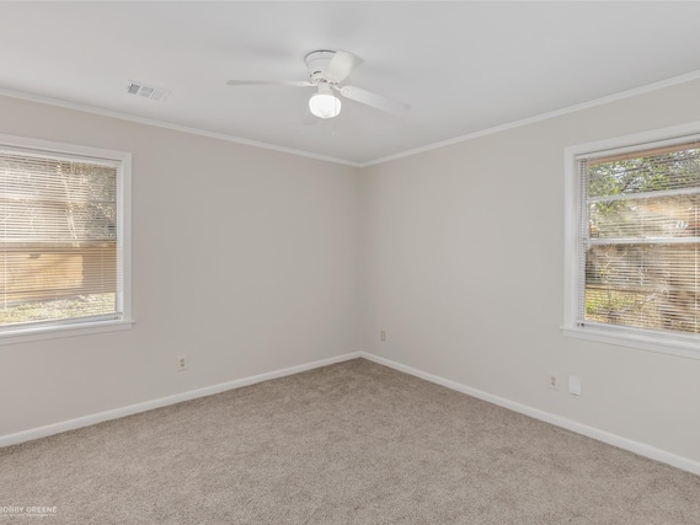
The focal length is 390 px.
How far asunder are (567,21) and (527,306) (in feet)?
7.00

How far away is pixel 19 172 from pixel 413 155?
3380 mm

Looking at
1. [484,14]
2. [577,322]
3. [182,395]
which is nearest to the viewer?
[484,14]

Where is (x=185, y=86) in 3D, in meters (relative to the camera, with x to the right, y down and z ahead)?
(-1.10, -1.18, 2.63)

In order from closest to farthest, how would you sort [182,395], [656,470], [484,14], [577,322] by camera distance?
[484,14]
[656,470]
[577,322]
[182,395]

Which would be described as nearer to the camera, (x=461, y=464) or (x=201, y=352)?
(x=461, y=464)

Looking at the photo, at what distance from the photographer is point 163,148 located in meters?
3.41

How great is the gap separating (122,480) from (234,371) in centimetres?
153

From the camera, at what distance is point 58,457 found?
8.61ft

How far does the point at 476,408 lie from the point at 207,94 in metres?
3.29

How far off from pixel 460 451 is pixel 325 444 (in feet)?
3.11

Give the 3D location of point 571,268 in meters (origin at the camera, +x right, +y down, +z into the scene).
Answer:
(1.72, 0.05, 2.94)

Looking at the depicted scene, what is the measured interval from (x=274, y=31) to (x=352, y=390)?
306cm

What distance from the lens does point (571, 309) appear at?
9.68ft

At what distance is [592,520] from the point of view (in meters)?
1.97

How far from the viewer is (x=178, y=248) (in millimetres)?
3516

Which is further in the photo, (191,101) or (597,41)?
(191,101)

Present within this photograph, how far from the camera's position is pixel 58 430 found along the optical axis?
296cm

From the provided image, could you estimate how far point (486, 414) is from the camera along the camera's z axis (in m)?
3.21

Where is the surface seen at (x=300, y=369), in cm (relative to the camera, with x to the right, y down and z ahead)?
(-55, 120, 434)

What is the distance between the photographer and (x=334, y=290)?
15.3 feet

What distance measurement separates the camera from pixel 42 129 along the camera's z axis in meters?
2.89

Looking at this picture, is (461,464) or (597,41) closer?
(597,41)
